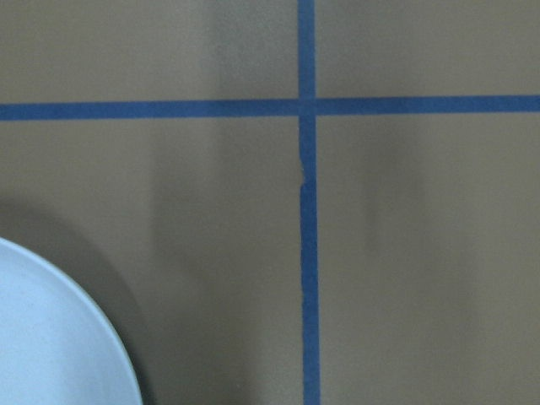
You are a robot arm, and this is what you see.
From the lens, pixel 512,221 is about 22.8 cm away.
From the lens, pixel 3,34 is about 22.7 cm away.
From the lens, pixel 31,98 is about 22.7 cm away.
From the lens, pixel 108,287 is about 22.8 cm away.
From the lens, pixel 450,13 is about 22.7 cm away.
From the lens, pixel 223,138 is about 22.7 cm away.
